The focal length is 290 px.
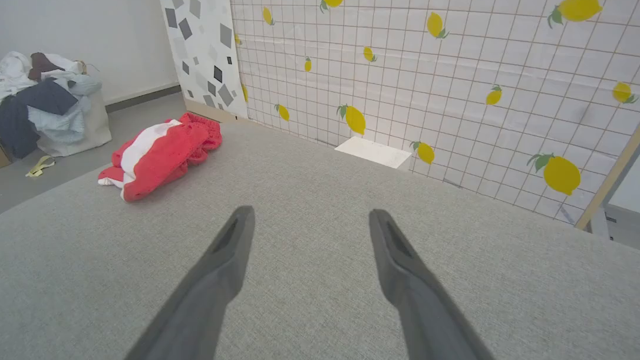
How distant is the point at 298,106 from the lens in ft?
3.778

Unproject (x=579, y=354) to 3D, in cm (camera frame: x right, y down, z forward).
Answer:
(19.2, 12.9, 21.4)

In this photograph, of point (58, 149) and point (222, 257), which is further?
point (58, 149)

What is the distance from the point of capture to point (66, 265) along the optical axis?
0.936 feet

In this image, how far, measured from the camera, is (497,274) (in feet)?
0.907

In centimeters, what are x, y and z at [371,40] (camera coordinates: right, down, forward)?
(15.0, -40.7, 86.7)

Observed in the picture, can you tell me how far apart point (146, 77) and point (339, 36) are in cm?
150.3

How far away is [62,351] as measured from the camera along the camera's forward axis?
21.5cm

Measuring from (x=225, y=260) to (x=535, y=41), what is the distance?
828mm

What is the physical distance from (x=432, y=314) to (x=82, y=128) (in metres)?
1.592

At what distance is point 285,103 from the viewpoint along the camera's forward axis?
1182mm

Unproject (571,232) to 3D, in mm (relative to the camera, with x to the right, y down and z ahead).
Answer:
(286, 60, 340)

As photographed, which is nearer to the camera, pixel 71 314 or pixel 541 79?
pixel 71 314

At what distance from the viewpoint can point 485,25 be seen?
0.696 m

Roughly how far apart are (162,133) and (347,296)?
0.336m

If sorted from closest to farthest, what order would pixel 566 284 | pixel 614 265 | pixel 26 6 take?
pixel 566 284
pixel 614 265
pixel 26 6

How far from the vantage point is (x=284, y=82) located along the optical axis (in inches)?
44.71

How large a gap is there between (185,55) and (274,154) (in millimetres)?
1283

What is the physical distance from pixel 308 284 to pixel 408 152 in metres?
0.773

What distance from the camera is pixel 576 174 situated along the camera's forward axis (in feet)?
2.363

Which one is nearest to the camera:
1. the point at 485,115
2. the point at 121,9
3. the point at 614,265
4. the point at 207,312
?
the point at 207,312

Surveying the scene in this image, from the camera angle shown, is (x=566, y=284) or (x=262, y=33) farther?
(x=262, y=33)

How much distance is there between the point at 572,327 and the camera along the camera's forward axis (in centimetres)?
23.3
